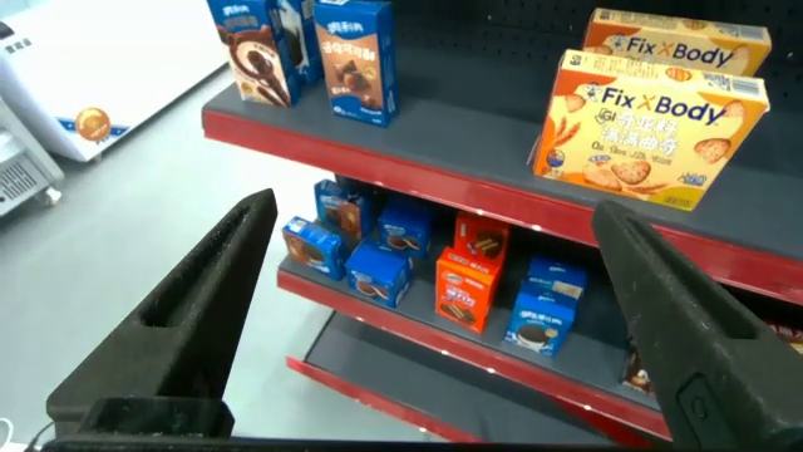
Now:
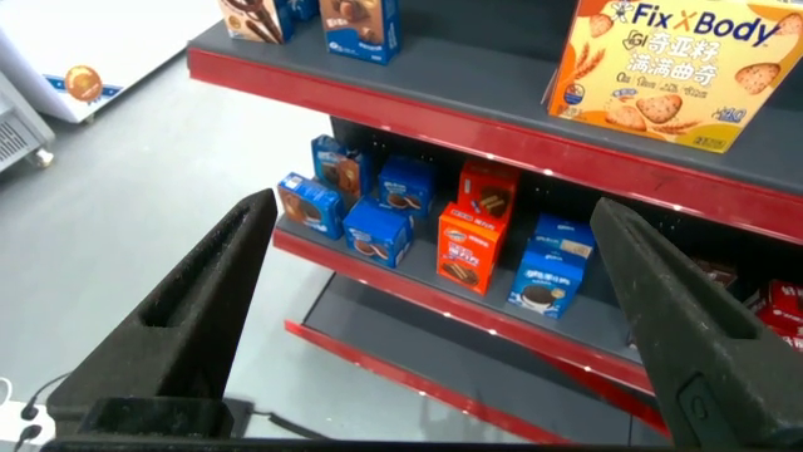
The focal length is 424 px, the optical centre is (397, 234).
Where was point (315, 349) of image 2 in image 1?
[316, 385]
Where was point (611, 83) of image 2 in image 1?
[588, 150]
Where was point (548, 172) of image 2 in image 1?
[534, 227]
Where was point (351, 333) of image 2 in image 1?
[352, 369]
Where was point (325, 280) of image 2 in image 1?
[325, 320]
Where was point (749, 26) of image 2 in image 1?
[700, 109]
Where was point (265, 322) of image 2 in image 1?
[267, 359]
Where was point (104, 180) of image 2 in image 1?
[110, 217]
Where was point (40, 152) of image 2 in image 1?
[49, 191]
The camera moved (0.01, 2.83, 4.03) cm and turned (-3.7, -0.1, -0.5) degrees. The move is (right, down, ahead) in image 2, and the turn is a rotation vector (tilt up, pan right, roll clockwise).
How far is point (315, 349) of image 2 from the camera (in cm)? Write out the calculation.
In image 1: (316, 385)
Lens distortion: small
Corrected for the turn = (316, 385) rotated by (3.7, 0.1, 0.5) degrees = (317, 354)
Parallax in y = 354 - 349 = 5 px, too small to triangulate
Estimated depth: about 123.2 cm
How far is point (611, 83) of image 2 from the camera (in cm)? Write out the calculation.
In image 1: (588, 150)
Lens distortion: small
Corrected for the turn = (588, 150) rotated by (3.7, 0.1, 0.5) degrees = (593, 123)
Parallax in y = 123 - 83 = 40 px
Pixels from centre = 123 - 234 = -111 px
Depth = (focal length * move down - pixels from centre * move ahead) / parallax = (424 * 2.83 - (-111) * 4.03) / 40 = (1199.92 - (-447.33)) / 40 = 1647.25 / 40 = 41.2 cm
